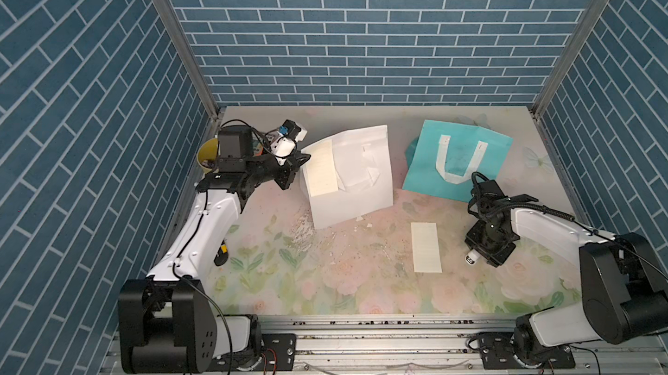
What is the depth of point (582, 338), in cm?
53.7
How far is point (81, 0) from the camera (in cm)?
68.3
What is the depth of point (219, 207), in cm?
54.5
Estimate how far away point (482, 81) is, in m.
1.18
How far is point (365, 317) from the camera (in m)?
0.82
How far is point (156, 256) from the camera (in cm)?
93.2
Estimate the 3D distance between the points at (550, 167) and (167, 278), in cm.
107.5
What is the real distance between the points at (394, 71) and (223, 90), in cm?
60.6
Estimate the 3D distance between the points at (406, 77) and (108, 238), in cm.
92.3
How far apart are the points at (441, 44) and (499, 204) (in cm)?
57.7
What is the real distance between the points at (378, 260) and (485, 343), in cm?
29.9
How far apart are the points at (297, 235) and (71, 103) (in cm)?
57.4
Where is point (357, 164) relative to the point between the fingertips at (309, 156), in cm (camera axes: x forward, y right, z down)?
5.7, 11.3, 2.3
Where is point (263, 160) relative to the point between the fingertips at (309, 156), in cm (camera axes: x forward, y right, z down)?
-10.8, -8.0, 0.2
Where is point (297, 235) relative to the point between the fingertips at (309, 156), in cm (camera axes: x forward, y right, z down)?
10.7, -5.0, 22.0
